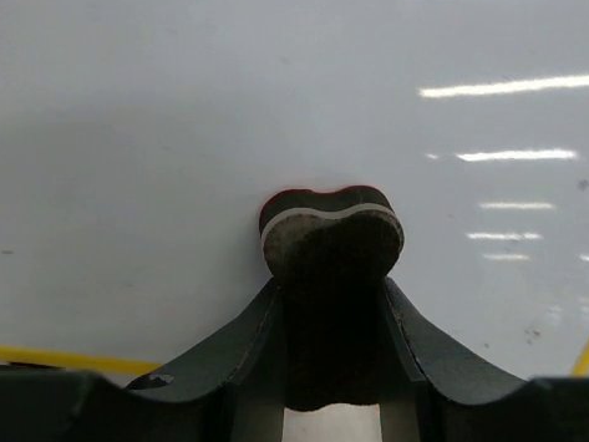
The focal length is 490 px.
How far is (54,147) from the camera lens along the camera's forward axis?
0.134 meters

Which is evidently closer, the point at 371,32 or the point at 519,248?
the point at 371,32

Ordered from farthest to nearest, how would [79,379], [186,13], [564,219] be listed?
[564,219]
[186,13]
[79,379]

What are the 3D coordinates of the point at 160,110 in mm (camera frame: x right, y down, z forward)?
(-34, -28, 129)

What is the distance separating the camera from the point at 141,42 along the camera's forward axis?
121mm

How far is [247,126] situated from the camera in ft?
0.432

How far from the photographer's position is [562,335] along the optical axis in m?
0.169

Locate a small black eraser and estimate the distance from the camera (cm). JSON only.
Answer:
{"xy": [333, 234], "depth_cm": 13.1}

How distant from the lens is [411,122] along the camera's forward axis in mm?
129

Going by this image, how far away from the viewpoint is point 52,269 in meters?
0.150

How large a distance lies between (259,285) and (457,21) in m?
0.094

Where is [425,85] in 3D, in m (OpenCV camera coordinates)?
(0.034, -0.035, 0.125)

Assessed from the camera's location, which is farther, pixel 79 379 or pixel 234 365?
pixel 234 365

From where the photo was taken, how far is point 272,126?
13.2 centimetres

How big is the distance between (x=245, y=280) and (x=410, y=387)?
3.62 inches

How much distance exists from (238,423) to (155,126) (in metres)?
0.087

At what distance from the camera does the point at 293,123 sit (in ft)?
0.430

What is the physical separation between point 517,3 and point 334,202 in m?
0.069
